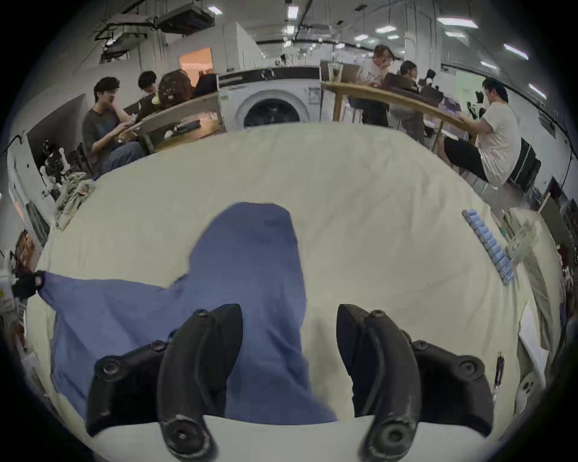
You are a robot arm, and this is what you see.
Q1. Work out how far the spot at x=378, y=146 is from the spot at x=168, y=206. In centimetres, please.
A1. 56.9 cm.

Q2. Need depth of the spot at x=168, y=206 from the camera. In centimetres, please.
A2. 28.2 cm.

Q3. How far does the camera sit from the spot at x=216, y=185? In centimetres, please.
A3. 31.2 cm.

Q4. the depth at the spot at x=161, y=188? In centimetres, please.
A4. 33.4 cm.

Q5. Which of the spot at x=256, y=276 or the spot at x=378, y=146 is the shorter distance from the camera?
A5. The spot at x=256, y=276.

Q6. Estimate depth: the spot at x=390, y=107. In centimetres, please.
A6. 140.1 cm.

